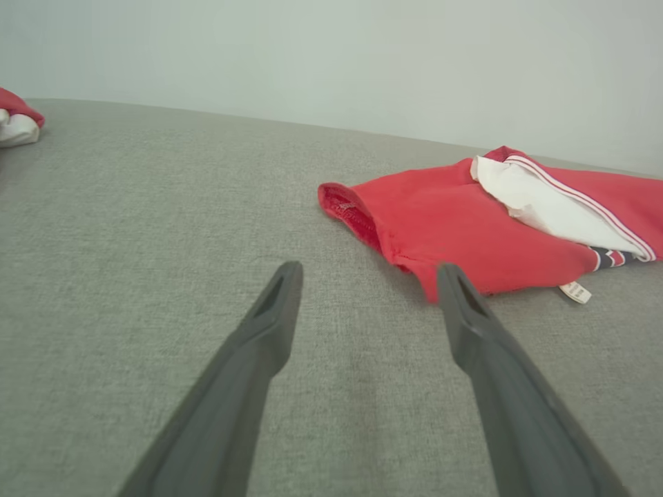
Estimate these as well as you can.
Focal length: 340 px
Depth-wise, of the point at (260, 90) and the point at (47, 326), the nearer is the point at (47, 326).
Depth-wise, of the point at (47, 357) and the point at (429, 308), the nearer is the point at (47, 357).
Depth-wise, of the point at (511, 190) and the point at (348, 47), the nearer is the point at (511, 190).
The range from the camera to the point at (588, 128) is sixty-two centimetres.
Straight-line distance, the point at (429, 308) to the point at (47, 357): nineteen centimetres.
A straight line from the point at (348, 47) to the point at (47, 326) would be fifty-two centimetres long.
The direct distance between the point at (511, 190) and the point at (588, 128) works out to fifty-four centimetres.
